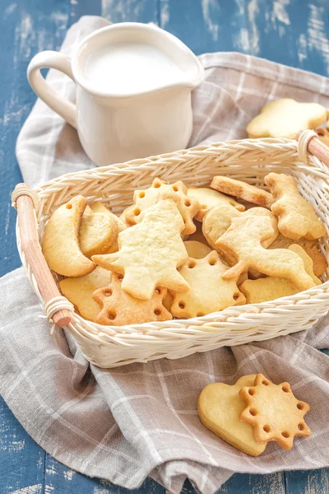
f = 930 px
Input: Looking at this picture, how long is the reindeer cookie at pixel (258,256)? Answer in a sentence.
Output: A ruler laid along the reindeer cookie at pixel (258,256) would read about 7.6 cm.
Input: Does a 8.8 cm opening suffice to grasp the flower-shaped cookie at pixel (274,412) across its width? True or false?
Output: True.
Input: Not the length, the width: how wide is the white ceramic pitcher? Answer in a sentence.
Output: Width-wise, the white ceramic pitcher comes in at 14.0 cm.
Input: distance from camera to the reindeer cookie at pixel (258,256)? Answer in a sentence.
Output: The range from the camera to the reindeer cookie at pixel (258,256) is 68.7 cm.
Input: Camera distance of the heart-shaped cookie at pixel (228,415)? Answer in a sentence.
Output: The heart-shaped cookie at pixel (228,415) is at a depth of 66.5 cm.
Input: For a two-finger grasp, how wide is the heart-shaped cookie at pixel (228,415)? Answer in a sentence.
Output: Side to side, the width of the heart-shaped cookie at pixel (228,415) is about 5.9 cm.
